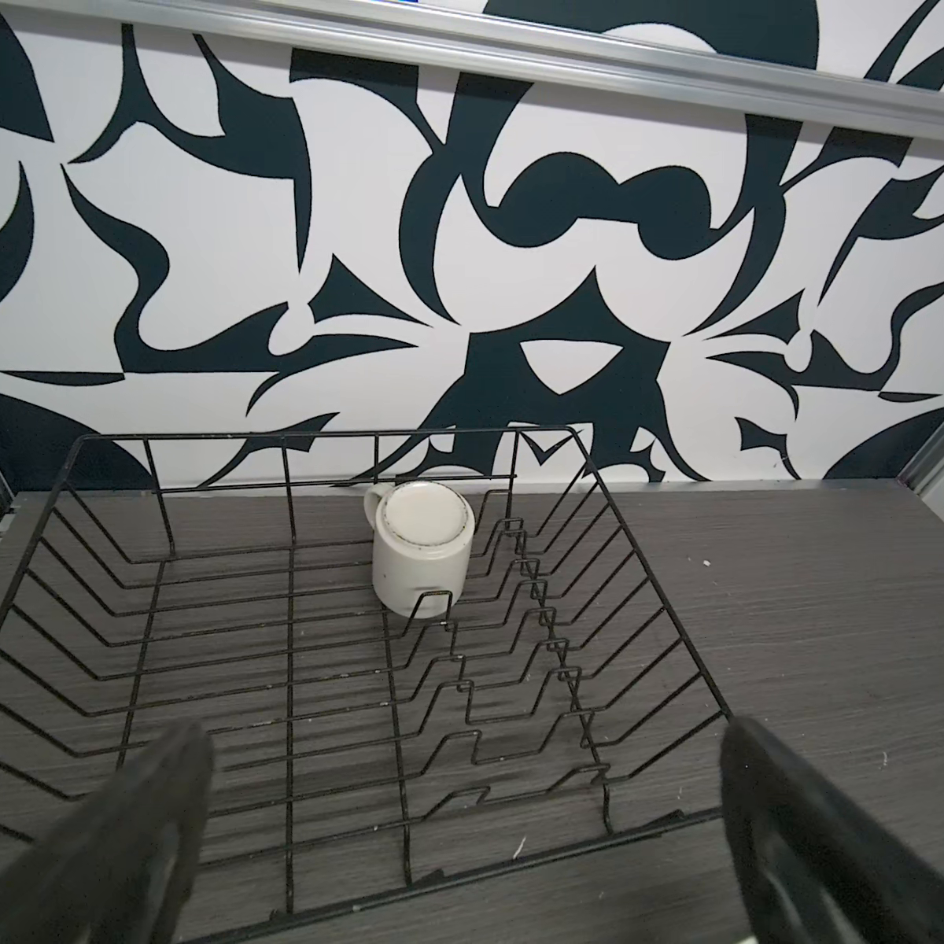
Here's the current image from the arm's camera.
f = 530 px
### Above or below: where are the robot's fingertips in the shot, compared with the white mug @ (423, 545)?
Below

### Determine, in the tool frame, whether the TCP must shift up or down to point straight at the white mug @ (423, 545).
Down

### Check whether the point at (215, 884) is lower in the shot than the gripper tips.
Yes

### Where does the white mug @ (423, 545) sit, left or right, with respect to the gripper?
Left

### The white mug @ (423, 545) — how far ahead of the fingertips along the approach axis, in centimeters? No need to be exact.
28 cm

